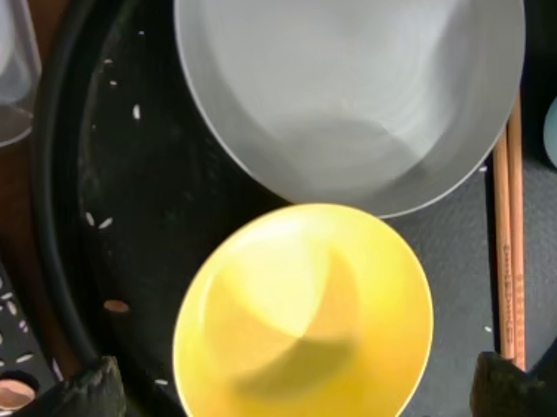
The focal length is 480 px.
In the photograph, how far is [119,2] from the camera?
8.39 inches

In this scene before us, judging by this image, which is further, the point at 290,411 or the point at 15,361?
the point at 290,411

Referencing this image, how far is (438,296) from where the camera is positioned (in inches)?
11.12

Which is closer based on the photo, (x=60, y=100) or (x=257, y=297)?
(x=60, y=100)

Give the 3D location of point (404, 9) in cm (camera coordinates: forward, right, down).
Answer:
(25.8, 6.9, -10.8)

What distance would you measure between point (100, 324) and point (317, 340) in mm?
109

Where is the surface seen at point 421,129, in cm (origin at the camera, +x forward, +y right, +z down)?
(26.7, 8.0, -4.4)

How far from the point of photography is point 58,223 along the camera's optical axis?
0.683 feet

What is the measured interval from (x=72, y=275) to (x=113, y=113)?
0.07 metres

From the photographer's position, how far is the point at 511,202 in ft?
0.94

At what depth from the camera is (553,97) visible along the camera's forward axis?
0.29 m

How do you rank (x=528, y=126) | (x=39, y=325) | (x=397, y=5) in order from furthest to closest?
(x=528, y=126)
(x=397, y=5)
(x=39, y=325)

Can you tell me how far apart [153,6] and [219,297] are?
140 millimetres

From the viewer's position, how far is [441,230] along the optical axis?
0.913ft

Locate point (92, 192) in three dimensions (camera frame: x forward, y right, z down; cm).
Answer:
(22.2, -8.4, -0.7)

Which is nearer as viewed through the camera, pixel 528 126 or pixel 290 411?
pixel 290 411

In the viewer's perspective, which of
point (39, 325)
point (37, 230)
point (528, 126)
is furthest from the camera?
point (528, 126)

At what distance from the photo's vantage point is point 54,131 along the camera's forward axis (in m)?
0.20

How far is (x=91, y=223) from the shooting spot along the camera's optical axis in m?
0.22

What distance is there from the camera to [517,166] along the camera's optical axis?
0.28 meters

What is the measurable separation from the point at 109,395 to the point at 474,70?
256 mm

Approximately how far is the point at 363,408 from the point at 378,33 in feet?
0.63

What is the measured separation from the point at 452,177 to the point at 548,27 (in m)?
0.12
